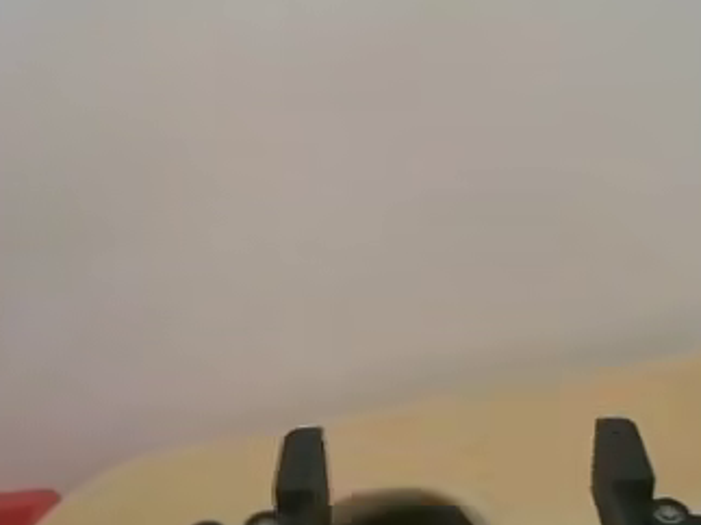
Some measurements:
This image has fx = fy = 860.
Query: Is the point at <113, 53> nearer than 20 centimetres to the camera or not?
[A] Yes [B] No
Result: B
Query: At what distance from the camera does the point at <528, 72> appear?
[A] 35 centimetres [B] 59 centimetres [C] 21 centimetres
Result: A
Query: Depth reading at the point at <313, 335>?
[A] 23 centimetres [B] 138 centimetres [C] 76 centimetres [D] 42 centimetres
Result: D
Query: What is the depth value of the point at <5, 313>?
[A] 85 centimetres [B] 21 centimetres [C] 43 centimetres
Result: C
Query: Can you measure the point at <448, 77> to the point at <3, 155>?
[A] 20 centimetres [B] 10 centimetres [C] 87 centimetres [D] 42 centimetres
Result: A
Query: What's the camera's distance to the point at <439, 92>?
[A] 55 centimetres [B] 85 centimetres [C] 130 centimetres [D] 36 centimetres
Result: D
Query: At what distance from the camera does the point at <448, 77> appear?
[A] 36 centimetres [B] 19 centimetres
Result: A
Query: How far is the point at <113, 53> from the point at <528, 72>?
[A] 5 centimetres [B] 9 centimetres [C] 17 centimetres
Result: C
